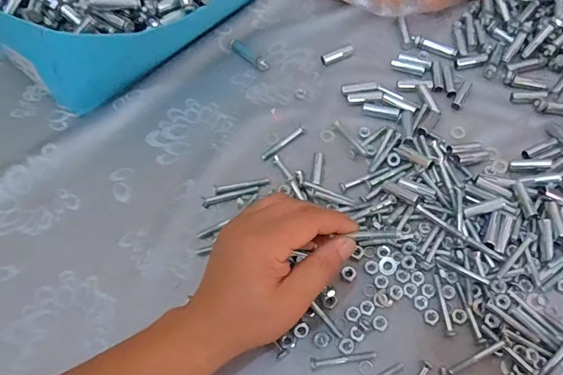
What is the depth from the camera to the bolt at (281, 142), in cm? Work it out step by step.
Edges: (262, 159), (304, 128)
Real span across the view ≈ 5.5 cm
Span in the image = √((304 − 262)² + (159 − 128)²) = 52 px
Focal length ≈ 430 px
Distance = focal length × real span ÷ span in the image = 430 × 5.5 ÷ 52 = 45.5 cm
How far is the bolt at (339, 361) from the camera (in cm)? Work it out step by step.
Edges: (310, 364), (376, 356)
Real span across the view ≈ 5.5 cm
Span in the image = √((376 − 310)² + (364 − 356)²) = 66 px
Distance = focal length × real span ÷ span in the image = 430 × 5.5 ÷ 66 = 35.8 cm
